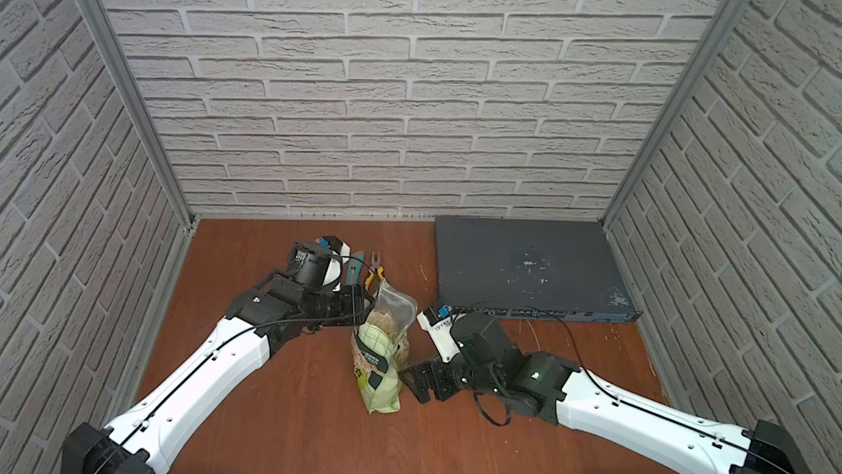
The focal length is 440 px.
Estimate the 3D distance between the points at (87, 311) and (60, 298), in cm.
8.4
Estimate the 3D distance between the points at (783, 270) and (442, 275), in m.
0.611
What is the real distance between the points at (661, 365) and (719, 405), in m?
0.156
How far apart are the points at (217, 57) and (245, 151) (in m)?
0.238
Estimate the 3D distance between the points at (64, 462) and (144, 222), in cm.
75.9
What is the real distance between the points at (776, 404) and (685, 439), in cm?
45.6
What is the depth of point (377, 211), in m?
1.256
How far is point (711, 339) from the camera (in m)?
0.888
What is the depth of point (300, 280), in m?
0.597
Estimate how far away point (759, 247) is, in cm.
77.4
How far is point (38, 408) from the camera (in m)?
0.727
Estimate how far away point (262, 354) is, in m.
0.534
